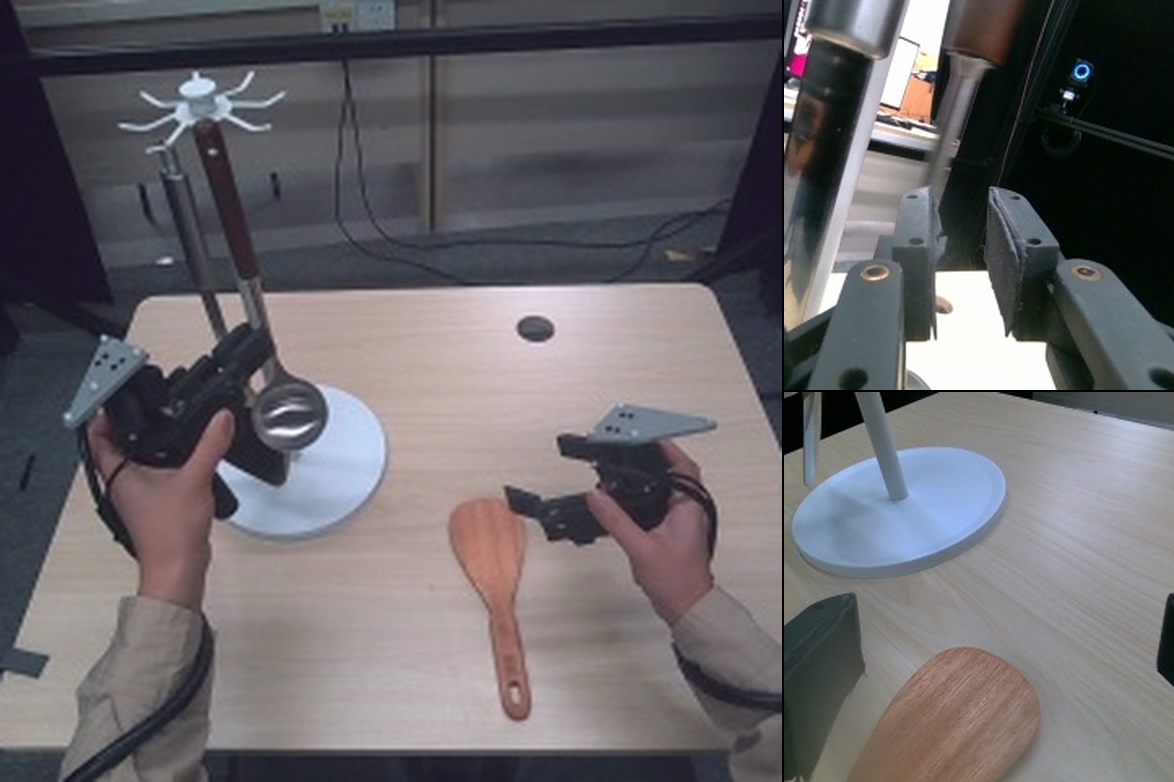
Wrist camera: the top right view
pixel (1028, 182) depth estimate (meters) = 1.56
distance camera to pixel (1038, 314) (meters) = 0.08
sensor-to-pixel (1127, 262) distance (meters) = 1.25
pixel (1072, 132) camera depth (meters) = 1.44
pixel (1129, 272) depth estimate (meters) = 1.24
estimated 3D distance, pixel (1129, 272) to pixel (971, 125) (meters) = 0.77
measured depth of pixel (971, 125) (meters) = 1.42
